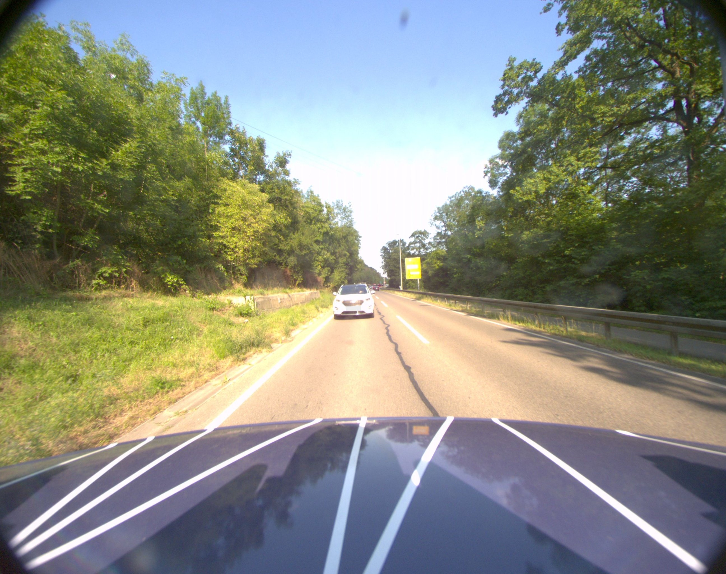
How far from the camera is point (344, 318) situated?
13065 millimetres

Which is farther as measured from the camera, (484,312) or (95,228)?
(484,312)

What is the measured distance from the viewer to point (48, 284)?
6640 millimetres

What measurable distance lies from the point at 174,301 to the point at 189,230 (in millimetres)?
3025

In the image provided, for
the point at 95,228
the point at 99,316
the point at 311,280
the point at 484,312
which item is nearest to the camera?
the point at 99,316

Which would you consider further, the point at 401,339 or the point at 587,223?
the point at 587,223

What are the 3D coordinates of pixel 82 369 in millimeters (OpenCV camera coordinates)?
(-4689, 1316, 4234)

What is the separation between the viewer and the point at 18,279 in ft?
19.3

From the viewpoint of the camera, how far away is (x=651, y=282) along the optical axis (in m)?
8.25

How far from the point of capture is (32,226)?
591 cm

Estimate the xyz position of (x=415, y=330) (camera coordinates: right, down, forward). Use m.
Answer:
(1.82, 1.45, 9.11)

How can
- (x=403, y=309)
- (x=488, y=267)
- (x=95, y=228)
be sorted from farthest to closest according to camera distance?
1. (x=488, y=267)
2. (x=403, y=309)
3. (x=95, y=228)

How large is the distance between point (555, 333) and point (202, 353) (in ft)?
31.5

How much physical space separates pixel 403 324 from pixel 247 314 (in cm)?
634

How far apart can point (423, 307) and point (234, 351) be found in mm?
14057

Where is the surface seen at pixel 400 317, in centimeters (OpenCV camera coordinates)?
(181, 137, 1278)

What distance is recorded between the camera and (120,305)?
7.09 meters

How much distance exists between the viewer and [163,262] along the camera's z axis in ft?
32.0

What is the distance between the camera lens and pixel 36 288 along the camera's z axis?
6.13 metres

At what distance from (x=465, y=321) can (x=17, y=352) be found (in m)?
12.0

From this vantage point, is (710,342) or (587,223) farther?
(587,223)

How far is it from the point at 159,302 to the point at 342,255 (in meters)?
36.4

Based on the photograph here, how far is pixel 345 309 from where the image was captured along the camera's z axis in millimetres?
11357
